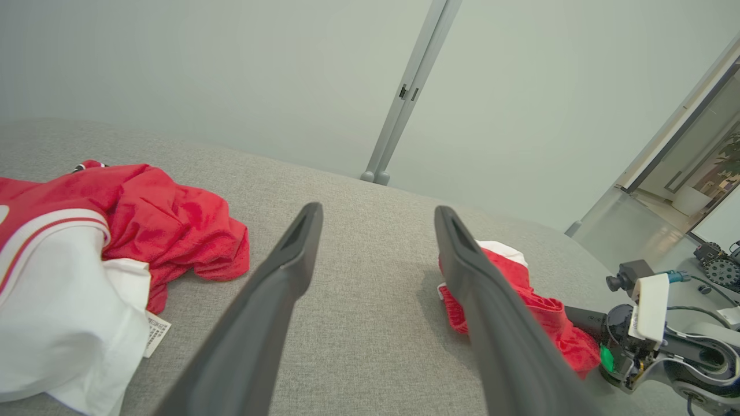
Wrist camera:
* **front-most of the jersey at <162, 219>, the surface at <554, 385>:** the surface at <554, 385>
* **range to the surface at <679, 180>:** 120.6 inches
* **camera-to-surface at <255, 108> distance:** 25.2 inches
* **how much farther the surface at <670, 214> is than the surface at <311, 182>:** 105.2 inches
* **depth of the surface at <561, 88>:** 29.8 inches
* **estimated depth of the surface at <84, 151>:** 11.9 inches
